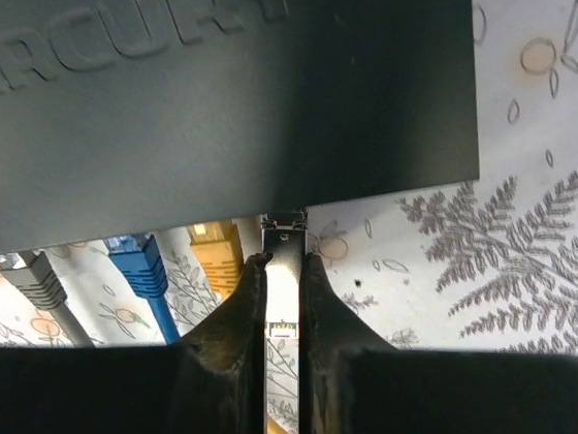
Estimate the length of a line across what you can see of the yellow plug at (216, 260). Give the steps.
Real size ~ 1.3 cm
Edges: (200, 264), (241, 255)
Size in the image = sqrt((241 - 200)**2 + (264 - 255)**2) = 42 px
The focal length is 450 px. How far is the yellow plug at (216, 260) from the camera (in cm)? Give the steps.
Depth = focal length * real size / size in the image = 450 * 1.3 / 42 = 13.9 cm
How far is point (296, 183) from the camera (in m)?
0.11
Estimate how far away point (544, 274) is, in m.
0.14
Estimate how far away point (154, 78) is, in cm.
9.9
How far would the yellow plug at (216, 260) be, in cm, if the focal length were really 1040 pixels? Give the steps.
Depth = focal length * real size / size in the image = 1040 * 1.3 / 42 = 32.2 cm
